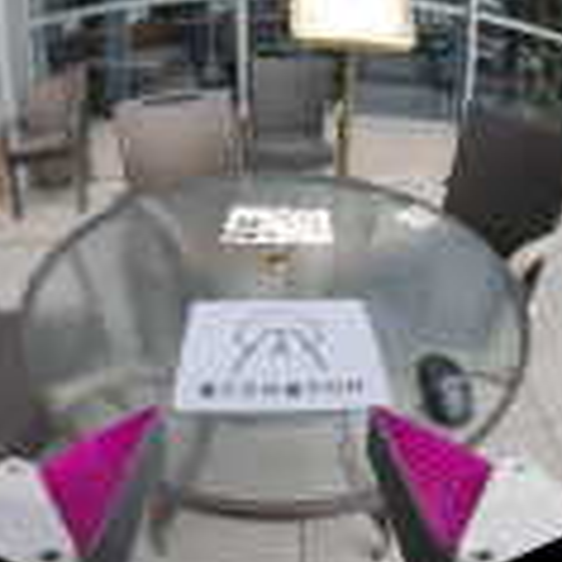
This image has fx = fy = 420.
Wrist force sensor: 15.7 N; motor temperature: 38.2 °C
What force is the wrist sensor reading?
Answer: 15.7 N
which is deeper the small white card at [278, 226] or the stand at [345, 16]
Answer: The stand
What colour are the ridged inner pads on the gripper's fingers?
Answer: The ridged pads are bright magenta pink.
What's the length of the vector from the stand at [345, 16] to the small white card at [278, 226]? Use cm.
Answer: 86 cm
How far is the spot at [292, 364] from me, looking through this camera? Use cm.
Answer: 54 cm
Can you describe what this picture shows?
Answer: A gripper with two fingers faces a round glass table with a white mat bearing a line drawing, a computer mouse and a printed sheet on it, with chairs and large windows behind.
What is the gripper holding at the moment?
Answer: Nothing, it's open and empty.
